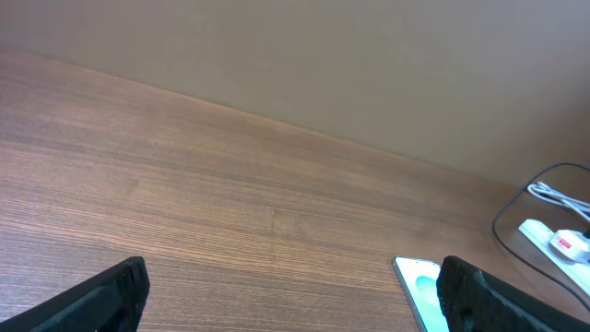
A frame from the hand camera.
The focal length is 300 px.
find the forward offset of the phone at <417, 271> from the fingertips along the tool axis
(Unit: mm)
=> 202
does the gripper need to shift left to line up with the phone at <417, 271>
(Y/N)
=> N
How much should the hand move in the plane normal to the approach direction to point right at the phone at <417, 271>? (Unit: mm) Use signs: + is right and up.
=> 150, -205
